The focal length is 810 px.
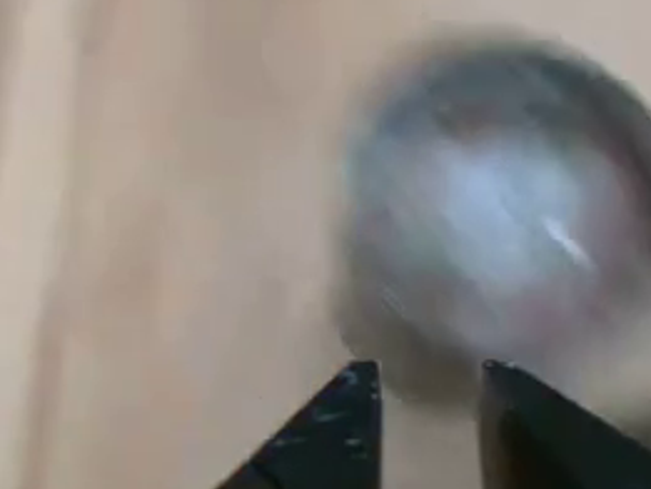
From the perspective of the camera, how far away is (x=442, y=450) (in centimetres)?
24.1

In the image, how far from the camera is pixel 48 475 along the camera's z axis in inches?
14.88

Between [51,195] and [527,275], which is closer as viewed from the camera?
[527,275]

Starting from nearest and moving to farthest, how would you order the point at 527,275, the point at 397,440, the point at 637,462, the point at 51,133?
the point at 637,462 < the point at 527,275 < the point at 397,440 < the point at 51,133

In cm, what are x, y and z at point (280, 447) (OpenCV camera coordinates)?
(-0.4, 2.0, 7.7)

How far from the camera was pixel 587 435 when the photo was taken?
0.078 m

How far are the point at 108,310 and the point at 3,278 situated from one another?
0.056 metres

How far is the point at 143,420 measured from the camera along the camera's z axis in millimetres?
386

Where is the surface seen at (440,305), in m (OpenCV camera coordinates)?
(0.024, 0.013, 0.171)

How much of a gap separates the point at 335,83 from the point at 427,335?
289 millimetres

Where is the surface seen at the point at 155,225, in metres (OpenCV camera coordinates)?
(-0.086, -0.009, 0.415)

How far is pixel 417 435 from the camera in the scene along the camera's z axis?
24.2 cm

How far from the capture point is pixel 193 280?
407mm

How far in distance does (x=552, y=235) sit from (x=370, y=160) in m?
0.044

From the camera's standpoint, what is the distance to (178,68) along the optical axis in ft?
1.450

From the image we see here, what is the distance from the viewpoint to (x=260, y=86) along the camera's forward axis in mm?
439

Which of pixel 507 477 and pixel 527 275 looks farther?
pixel 527 275

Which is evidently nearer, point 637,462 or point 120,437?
point 637,462

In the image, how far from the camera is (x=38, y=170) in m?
0.425

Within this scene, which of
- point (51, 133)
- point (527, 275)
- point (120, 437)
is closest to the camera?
point (527, 275)

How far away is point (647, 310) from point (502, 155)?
0.047m

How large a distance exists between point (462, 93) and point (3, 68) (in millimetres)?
333

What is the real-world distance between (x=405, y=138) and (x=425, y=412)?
9.6cm
